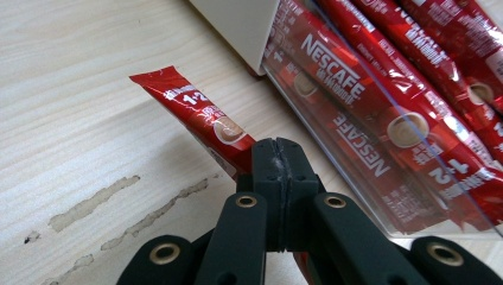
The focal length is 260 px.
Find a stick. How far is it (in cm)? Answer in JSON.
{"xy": [197, 115], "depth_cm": 10.6}
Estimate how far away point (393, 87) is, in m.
0.11
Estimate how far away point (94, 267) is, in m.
0.12
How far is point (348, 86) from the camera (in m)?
0.12
